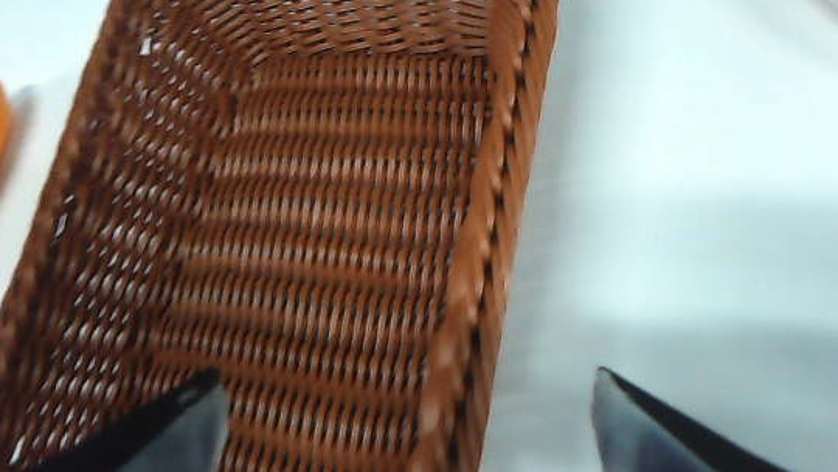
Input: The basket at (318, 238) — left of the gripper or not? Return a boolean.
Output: true
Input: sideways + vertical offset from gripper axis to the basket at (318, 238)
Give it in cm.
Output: left by 4 cm, down by 3 cm
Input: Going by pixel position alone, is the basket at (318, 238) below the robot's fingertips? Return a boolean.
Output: false
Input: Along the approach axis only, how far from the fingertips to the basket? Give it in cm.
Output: 17 cm
